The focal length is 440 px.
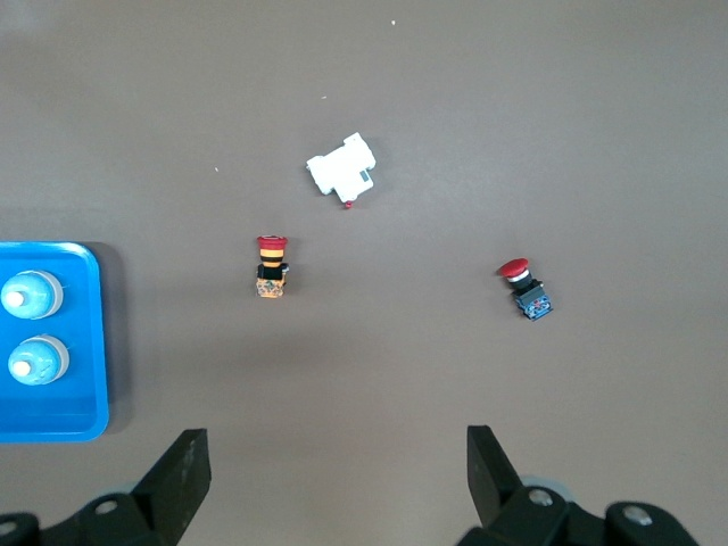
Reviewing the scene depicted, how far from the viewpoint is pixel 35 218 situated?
57.0 cm

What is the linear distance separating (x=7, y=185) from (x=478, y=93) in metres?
0.621

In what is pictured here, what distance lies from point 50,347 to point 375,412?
43.8 centimetres

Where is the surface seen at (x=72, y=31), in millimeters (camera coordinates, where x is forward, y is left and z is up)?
(544, 367, 304)

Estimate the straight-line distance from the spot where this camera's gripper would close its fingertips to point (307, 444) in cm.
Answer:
49.2

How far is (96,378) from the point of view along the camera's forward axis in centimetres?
56.5

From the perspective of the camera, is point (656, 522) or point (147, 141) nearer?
point (656, 522)

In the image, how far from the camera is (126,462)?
2.013ft

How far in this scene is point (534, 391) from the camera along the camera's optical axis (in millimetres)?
615

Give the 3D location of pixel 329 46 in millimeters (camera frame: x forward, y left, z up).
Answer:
(554, 47, 290)

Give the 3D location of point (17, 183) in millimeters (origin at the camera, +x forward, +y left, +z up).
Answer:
(564, 452, 118)

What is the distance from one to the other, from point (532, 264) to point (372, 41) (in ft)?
1.175

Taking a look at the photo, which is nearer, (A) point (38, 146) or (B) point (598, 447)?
(A) point (38, 146)

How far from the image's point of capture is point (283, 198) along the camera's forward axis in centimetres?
57.5

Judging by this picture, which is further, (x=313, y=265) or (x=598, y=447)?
(x=598, y=447)

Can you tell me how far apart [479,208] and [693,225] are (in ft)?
0.968

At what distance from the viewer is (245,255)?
1.912ft

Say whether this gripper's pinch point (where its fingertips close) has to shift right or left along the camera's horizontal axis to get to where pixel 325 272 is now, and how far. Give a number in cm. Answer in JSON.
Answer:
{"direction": "left", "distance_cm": 4.4}

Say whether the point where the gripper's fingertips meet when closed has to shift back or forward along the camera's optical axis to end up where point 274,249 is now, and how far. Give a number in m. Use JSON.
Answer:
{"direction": "forward", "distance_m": 0.389}

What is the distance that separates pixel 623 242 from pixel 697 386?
238 mm

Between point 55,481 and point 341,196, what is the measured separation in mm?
568

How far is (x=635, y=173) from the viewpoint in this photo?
58.2 cm

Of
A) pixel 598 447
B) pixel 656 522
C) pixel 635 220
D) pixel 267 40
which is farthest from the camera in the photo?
pixel 598 447

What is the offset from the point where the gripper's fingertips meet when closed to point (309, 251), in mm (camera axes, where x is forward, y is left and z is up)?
(421, 64, 90)

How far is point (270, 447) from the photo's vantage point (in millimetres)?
616

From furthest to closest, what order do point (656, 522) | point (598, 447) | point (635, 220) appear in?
point (598, 447) > point (635, 220) > point (656, 522)

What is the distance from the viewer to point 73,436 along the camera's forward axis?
1.881 feet
